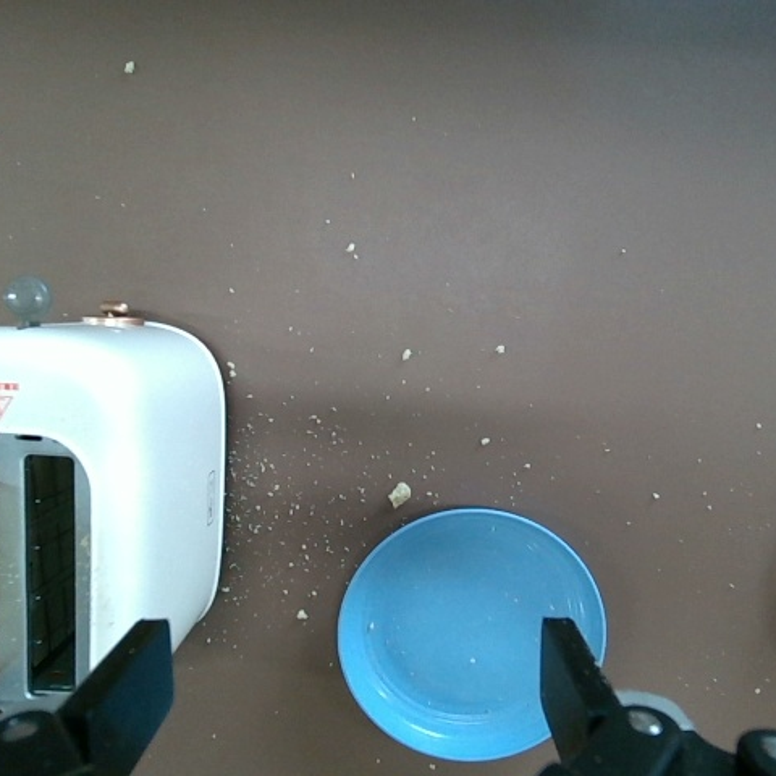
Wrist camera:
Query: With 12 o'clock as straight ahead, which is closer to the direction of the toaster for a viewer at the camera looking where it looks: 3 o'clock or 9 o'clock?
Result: 9 o'clock
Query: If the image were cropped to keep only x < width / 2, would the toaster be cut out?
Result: no
